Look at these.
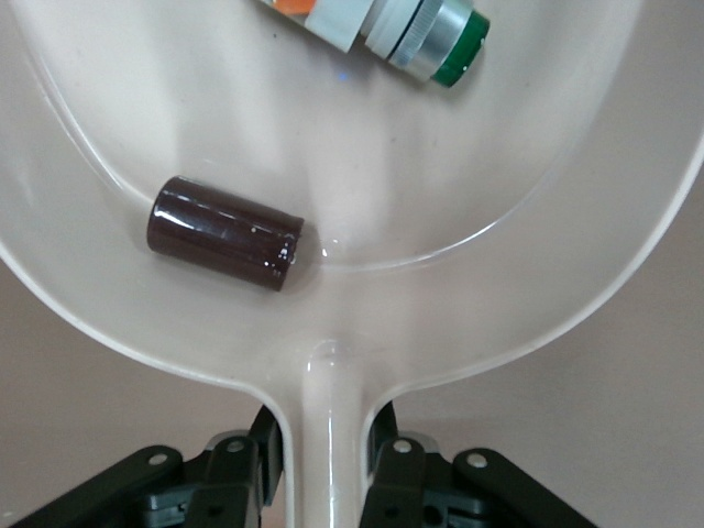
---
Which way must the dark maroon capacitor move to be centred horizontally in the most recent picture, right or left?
Right.
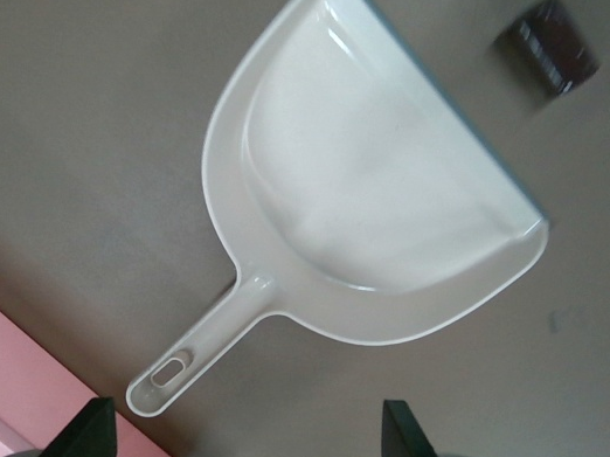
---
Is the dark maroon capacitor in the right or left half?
Right.
